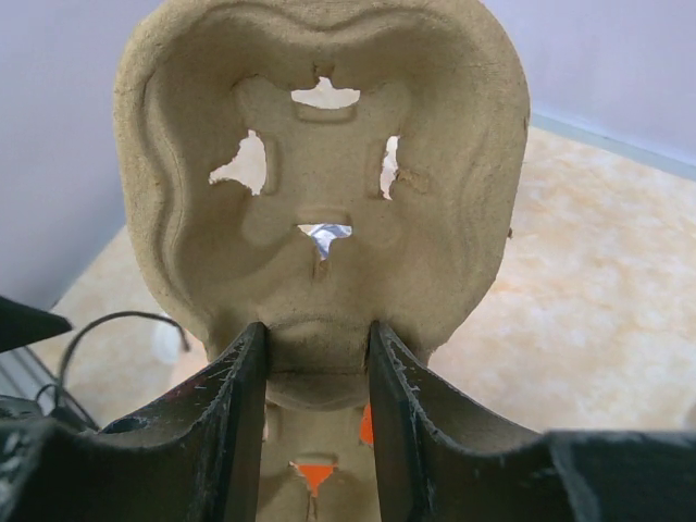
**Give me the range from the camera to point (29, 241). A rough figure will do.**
approx. 0.74 m

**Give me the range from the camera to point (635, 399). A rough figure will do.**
approx. 0.51 m

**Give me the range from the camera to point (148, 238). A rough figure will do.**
approx. 0.13 m

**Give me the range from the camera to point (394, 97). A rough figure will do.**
approx. 0.15 m

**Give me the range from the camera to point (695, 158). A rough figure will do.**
approx. 0.61 m

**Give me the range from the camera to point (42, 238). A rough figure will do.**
approx. 0.75 m

